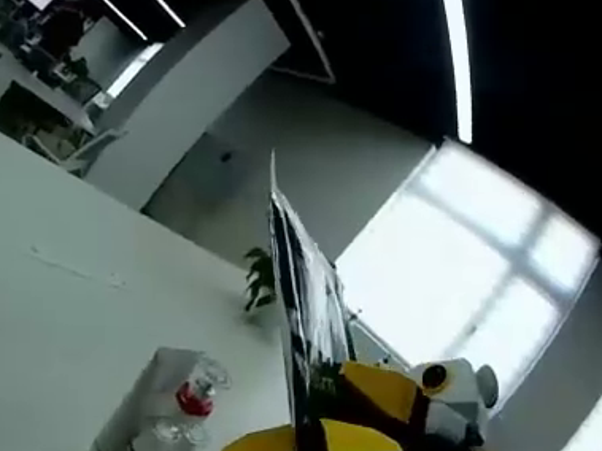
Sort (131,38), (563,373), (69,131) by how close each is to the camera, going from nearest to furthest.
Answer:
(563,373)
(69,131)
(131,38)

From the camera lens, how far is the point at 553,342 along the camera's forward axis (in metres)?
1.84

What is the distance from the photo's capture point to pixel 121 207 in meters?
1.11

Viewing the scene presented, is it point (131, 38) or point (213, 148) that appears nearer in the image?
point (213, 148)

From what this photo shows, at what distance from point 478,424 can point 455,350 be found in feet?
7.67

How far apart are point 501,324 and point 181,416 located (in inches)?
97.95

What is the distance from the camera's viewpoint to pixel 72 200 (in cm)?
79.8

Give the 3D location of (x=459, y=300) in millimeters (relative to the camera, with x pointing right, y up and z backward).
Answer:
(1210, -545, -2303)

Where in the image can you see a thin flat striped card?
(305, 302)

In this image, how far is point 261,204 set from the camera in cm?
328.5

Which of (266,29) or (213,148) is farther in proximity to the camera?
(213,148)

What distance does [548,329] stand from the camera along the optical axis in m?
1.92

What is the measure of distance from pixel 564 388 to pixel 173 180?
4.42 metres

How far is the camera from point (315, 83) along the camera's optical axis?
3790 millimetres

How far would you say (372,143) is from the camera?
3.16 meters

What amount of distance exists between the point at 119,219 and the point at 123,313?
0.54 metres

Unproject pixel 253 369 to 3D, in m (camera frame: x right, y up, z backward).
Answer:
(-0.121, -0.359, -0.785)

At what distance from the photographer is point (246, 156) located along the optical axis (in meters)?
3.61
